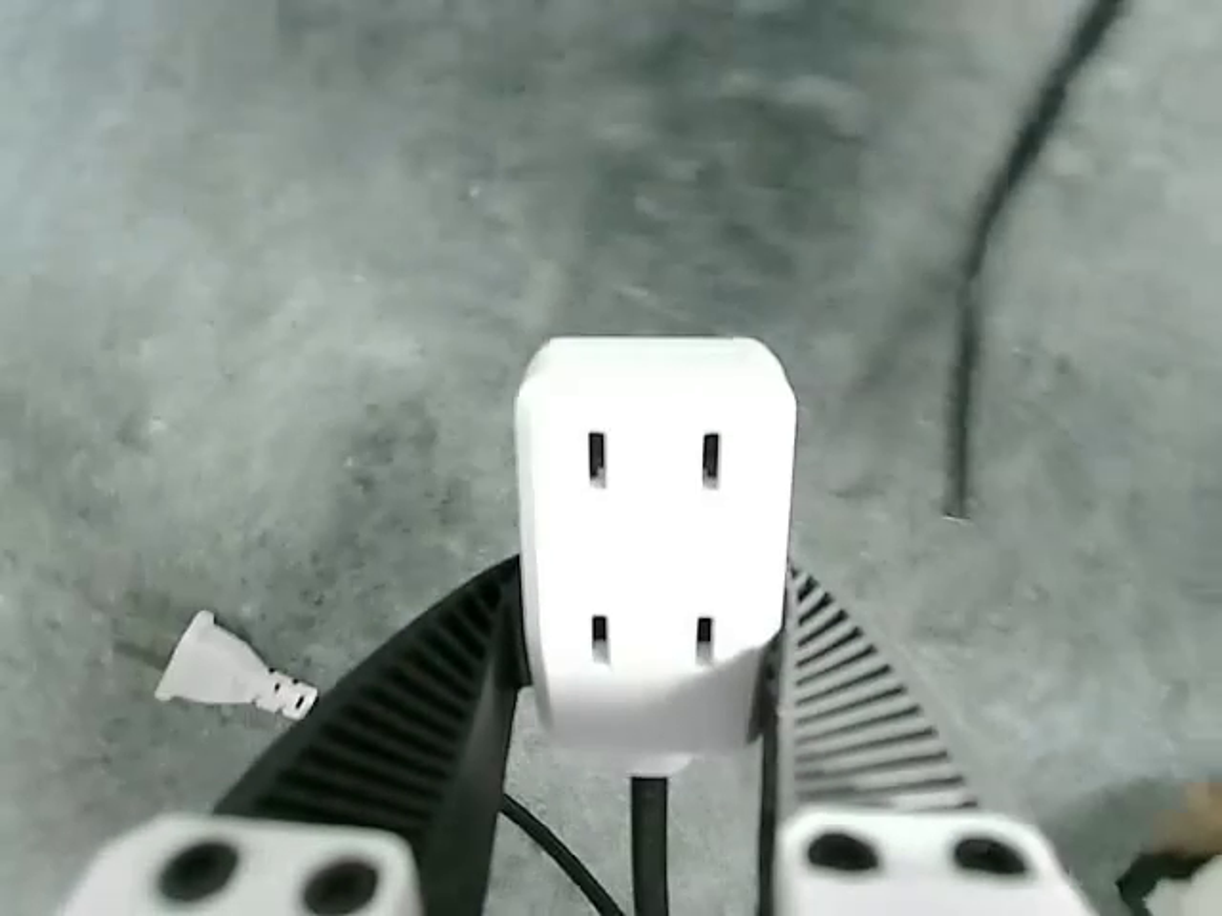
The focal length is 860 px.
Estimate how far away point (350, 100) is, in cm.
18.0
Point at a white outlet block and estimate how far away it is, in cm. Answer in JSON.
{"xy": [655, 542], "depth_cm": 10.3}
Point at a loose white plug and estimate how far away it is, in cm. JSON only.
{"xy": [230, 674], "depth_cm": 24.4}
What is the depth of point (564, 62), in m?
0.173
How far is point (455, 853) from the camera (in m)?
0.088
